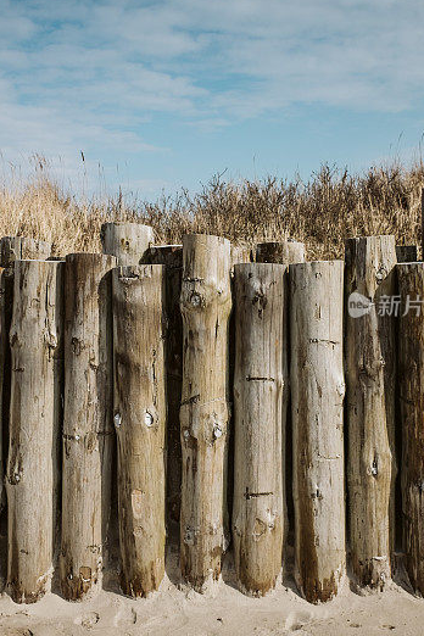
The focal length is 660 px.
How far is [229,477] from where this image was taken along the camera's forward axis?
3.77m

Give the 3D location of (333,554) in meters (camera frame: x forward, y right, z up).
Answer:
(3.62, 0.66, -1.30)

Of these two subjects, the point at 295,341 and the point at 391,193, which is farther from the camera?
the point at 391,193

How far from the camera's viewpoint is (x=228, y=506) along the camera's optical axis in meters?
3.75

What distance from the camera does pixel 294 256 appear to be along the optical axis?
12.9ft

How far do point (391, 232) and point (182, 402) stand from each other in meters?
6.18

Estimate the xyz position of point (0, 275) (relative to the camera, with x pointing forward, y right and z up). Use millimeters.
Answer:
(3783, -1219, 243)

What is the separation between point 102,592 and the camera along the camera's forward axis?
367cm

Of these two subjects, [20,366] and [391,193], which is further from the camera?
[391,193]

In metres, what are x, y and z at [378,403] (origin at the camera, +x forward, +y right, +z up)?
(3.67, 0.93, -0.48)

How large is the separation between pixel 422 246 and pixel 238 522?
1.99m

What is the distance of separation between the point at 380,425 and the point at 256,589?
3.69 feet

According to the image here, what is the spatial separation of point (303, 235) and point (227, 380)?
5783 mm

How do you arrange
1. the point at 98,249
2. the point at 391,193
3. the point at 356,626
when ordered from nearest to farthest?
the point at 356,626 < the point at 98,249 < the point at 391,193

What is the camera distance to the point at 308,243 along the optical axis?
8.80 metres

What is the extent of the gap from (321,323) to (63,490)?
5.62 feet

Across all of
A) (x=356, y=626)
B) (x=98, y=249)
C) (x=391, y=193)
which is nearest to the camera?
(x=356, y=626)

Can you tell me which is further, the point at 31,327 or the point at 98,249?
the point at 98,249

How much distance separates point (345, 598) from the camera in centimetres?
361

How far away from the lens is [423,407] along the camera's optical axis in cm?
364

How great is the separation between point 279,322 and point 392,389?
76 cm

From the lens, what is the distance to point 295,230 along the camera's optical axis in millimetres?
9431

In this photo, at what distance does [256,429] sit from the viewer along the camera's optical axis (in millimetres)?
3630
